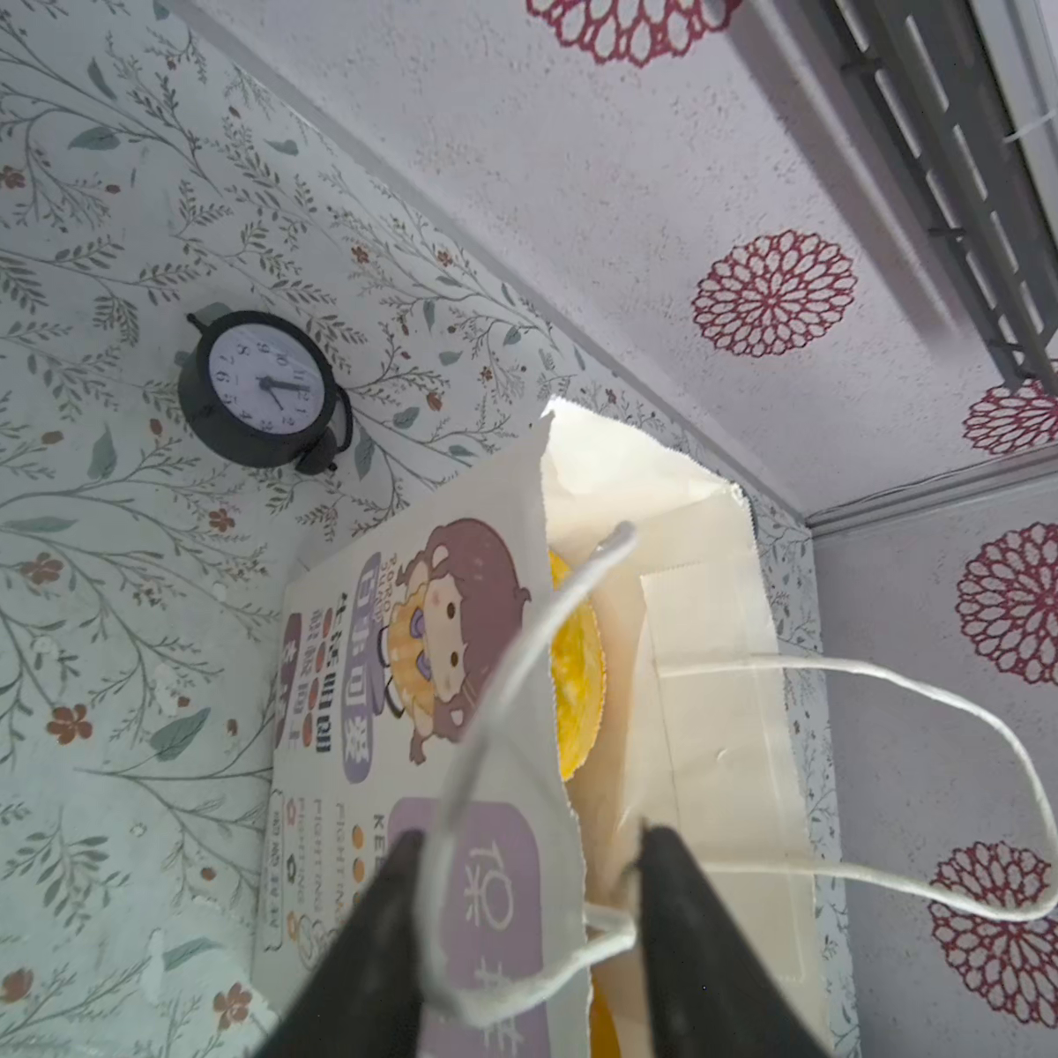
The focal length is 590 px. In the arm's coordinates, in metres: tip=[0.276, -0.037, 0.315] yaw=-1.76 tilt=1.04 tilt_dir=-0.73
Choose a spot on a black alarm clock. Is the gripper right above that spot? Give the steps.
Black alarm clock: pixel (260, 391)
Where the gripper would land: (147, 799)
Error right in the picture ≈ 0.012 m
Error up in the picture ≈ 0.224 m
Picture right, in the arm's axes = (cos(yaw), sin(yaw)) = (cos(-1.76), sin(-1.76)) = (-0.188, -0.982)
Picture up, in the arm's axes = (-sin(yaw), cos(yaw)) = (0.982, -0.188)
Move = error right * picture right + error up * picture up = 0.012 * (-0.188, -0.982) + 0.224 * (0.982, -0.188) = (0.218, -0.054) m
New position = tip + move = (0.276, -0.037) + (0.218, -0.054) = (0.494, -0.091) m
Length of the move = sqrt(0.218^2 + (-0.054)^2) = 0.225 m
Lined up (within 0.02 m)? 0.225 >= 0.02, so no
